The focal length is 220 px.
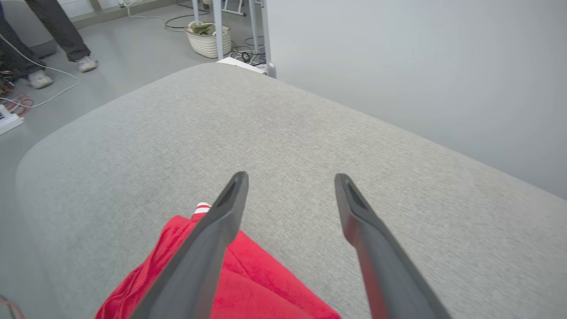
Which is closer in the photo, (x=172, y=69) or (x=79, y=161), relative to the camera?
(x=79, y=161)

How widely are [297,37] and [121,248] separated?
683 mm

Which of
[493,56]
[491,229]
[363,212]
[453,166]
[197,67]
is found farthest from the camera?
[197,67]

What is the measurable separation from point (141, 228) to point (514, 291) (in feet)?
1.33

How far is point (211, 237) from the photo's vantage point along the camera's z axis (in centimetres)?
7.1

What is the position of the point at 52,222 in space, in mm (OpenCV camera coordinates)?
(-322, 89, 285)

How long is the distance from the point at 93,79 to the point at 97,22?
133.8 centimetres

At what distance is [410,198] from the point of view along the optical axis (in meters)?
0.27

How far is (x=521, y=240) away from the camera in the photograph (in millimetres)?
230

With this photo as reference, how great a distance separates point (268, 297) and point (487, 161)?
0.57 meters

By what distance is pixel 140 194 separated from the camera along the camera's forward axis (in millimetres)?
293

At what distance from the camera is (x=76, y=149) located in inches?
14.37

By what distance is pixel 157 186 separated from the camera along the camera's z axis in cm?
29.8

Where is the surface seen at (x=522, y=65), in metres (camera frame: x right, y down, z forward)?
(0.415, -0.162, 0.351)

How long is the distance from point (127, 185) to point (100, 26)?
3.14m

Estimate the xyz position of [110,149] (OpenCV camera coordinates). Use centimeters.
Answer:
(-29.0, -1.5, 35.5)

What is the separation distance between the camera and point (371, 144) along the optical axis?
1.115ft

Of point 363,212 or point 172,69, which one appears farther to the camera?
point 172,69

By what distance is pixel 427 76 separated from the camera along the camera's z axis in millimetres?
474

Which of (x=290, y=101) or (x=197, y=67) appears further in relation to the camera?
(x=197, y=67)

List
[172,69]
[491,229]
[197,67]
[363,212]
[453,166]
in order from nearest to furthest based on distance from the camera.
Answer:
1. [363,212]
2. [491,229]
3. [453,166]
4. [197,67]
5. [172,69]

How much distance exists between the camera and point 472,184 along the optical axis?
11.32 inches

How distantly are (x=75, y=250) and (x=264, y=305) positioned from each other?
0.853ft
